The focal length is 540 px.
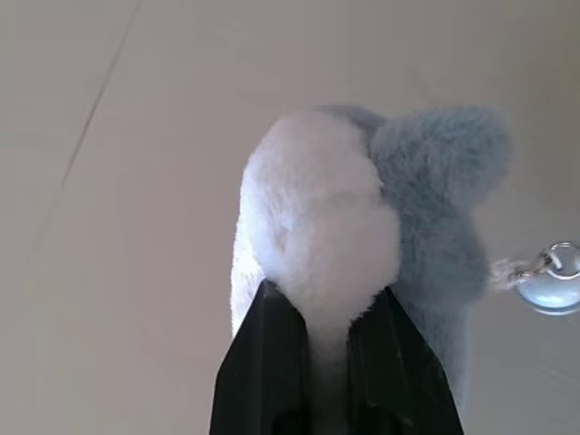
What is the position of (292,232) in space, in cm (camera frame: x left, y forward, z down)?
(-0.1, 11.1, 0.3)

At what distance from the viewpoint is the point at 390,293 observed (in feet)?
0.356

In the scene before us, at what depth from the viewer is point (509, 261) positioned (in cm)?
18.3

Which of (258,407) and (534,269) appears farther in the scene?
(534,269)

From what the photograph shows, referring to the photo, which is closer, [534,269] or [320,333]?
[320,333]

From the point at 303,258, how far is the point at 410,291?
0.081 feet

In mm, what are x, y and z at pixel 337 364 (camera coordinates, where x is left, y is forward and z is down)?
(-9, 101, 28)

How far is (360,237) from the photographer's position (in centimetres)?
10.6

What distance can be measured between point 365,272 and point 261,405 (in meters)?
0.036

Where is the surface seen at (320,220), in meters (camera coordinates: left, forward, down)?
(-0.006, 0.108, 0.001)

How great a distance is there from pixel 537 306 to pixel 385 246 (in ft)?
0.302

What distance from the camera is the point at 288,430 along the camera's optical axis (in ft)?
0.258

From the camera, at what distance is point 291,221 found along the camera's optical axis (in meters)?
0.112

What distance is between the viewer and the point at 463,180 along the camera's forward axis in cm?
11.2

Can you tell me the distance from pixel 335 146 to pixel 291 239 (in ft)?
0.079

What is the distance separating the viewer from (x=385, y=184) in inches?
4.54

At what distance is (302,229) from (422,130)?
3.3 cm

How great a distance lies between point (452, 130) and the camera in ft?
0.370

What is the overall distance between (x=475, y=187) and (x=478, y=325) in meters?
0.085

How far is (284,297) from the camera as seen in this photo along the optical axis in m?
0.109
